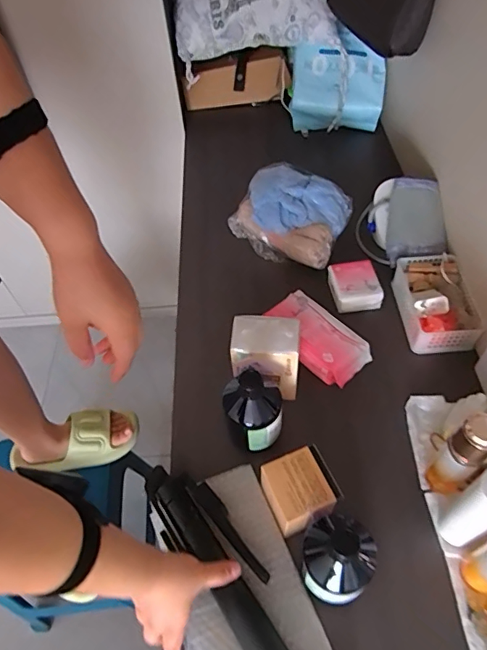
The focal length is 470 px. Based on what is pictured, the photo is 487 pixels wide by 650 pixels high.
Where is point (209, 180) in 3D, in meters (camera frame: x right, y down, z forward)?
(-0.088, -0.369, 1.195)

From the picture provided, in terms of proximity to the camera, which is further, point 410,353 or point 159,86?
point 159,86

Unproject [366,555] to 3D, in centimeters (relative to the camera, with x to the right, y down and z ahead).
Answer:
(12.9, 24.2, 49.2)

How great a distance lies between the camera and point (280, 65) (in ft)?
3.638

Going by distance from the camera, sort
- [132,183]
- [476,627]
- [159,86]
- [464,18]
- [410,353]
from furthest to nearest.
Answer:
[132,183]
[159,86]
[464,18]
[410,353]
[476,627]

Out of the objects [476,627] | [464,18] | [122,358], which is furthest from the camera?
[464,18]

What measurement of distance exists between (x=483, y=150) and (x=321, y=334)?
0.601 m

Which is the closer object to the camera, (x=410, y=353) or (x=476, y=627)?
(x=476, y=627)

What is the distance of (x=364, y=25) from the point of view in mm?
859

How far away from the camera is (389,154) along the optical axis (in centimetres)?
106.0

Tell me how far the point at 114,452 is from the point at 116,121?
82.9 centimetres

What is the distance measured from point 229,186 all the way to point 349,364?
0.679m

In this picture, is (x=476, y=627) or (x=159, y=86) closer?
(x=476, y=627)

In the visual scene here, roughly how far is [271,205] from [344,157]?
408 mm

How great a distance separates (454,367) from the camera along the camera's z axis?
71.7 cm

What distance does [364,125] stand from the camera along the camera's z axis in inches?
41.61

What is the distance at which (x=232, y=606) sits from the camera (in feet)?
1.716

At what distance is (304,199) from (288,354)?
34.5 cm

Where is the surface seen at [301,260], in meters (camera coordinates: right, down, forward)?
(0.101, -0.112, 0.810)

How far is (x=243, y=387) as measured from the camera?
559 mm

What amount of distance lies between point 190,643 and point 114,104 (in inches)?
45.74

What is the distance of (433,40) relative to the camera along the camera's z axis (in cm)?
90.2

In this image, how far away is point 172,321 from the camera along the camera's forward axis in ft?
6.287
